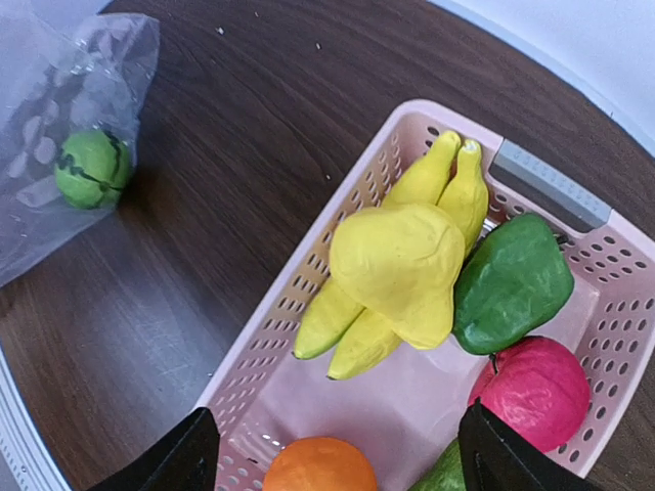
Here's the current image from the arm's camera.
- In the camera image, does the green pepper seen at (515, 283) fail to be on the gripper's right?
[A] yes [B] no
- B
- Dragging the green pepper seen at (515, 283) to the left in the image: toward the centre or away from the centre?
[A] toward the centre [B] away from the centre
- A
